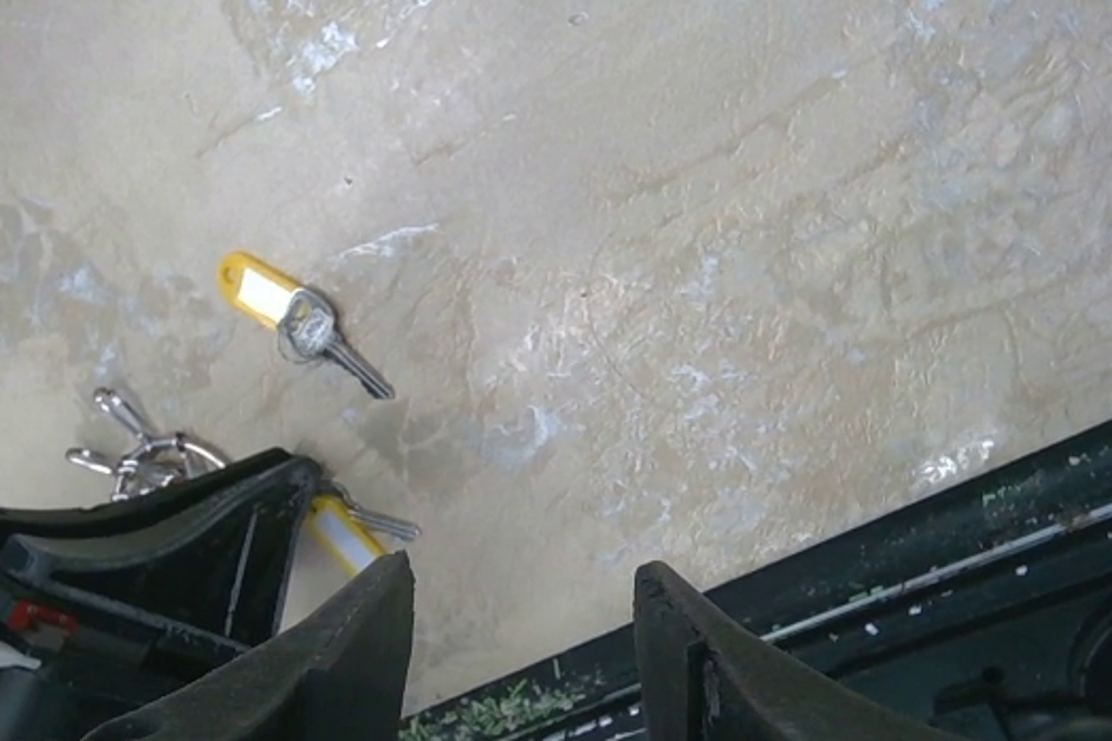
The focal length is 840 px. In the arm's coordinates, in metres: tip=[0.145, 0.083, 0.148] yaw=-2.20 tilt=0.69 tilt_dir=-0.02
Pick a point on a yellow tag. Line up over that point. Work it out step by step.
Yellow tag: at (251, 285)
Spot straight below the gripper: (712, 409)
Error right in the picture ~ -0.181 m
Error up in the picture ~ 0.035 m
Picture right, in the arm's axes = (cos(yaw), sin(yaw)) = (cos(-2.20), sin(-2.20)) = (-0.589, -0.808)
Picture up, in the arm's axes = (-sin(yaw), cos(yaw)) = (0.808, -0.589)
Move = error right * picture right + error up * picture up = -0.181 * (-0.589, -0.808) + 0.035 * (0.808, -0.589) = (0.135, 0.126) m
New position = tip + move = (0.145, 0.083) + (0.135, 0.126) = (0.280, 0.209) m
Length of the move = sqrt(0.135**2 + 0.126**2) = 0.185 m
Lined up already (within 0.02 m)? 0.185 >= 0.02, so no
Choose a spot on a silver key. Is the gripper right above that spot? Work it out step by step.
Silver key: at (308, 328)
Spot straight below the gripper: (712, 409)
Error right in the picture ~ -0.155 m
Error up in the picture ~ 0.019 m
Picture right, in the arm's axes = (cos(yaw), sin(yaw)) = (cos(-2.20), sin(-2.20)) = (-0.589, -0.808)
Picture up, in the arm's axes = (-sin(yaw), cos(yaw)) = (0.808, -0.589)
Move = error right * picture right + error up * picture up = -0.155 * (-0.589, -0.808) + 0.019 * (0.808, -0.589) = (0.107, 0.114) m
New position = tip + move = (0.145, 0.083) + (0.107, 0.114) = (0.252, 0.197) m
Length of the move = sqrt(0.107**2 + 0.114**2) = 0.156 m
Lined up (within 0.02 m)? 0.156 >= 0.02, so no
